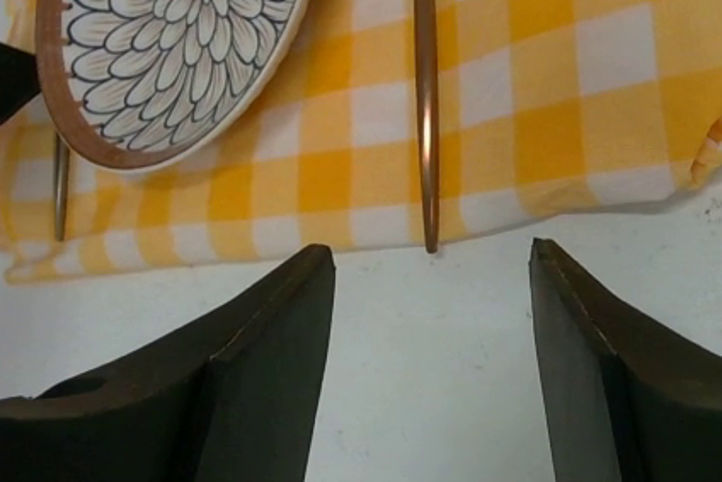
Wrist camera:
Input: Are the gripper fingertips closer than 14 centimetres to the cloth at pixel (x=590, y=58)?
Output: Yes.
